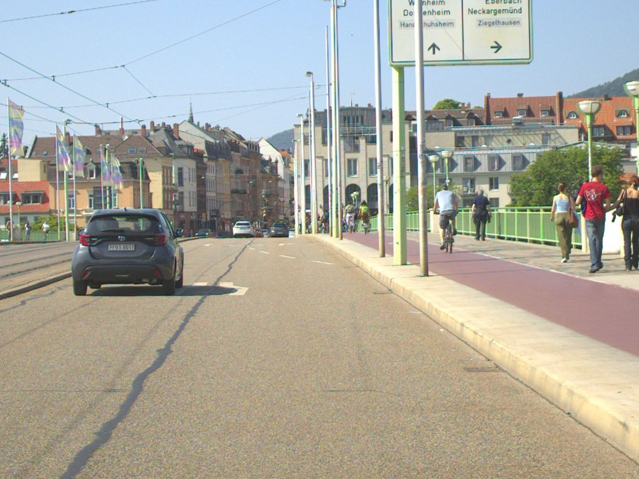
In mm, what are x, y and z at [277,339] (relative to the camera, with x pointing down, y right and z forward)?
(1055, -443, 18160)

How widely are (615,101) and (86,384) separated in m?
27.3

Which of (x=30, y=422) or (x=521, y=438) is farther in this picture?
(x=30, y=422)

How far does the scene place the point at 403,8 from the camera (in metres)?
36.2

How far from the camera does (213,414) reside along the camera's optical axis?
11838 mm

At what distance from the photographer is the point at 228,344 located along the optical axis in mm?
17470

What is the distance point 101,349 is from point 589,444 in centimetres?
746

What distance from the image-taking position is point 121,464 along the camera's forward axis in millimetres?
9671

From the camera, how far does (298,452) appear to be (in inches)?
401

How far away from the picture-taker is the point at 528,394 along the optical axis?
13040mm

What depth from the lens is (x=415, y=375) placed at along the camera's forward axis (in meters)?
14.6

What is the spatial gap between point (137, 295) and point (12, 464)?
16.8m

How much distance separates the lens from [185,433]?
1102cm

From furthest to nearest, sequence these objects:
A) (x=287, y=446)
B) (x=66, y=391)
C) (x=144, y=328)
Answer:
1. (x=144, y=328)
2. (x=66, y=391)
3. (x=287, y=446)

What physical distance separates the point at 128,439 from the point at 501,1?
26.7 m

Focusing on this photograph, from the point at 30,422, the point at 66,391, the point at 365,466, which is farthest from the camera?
the point at 66,391

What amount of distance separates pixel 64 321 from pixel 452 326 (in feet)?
15.2

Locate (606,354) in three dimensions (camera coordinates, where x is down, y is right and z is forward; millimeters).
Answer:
(941, 2357, 14105)

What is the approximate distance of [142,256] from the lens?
28.2 metres

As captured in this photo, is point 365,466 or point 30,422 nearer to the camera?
point 365,466

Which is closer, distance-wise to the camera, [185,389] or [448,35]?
[185,389]

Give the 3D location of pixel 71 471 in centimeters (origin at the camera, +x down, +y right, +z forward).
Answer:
(128, -138, 953)

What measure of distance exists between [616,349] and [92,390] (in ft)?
14.6
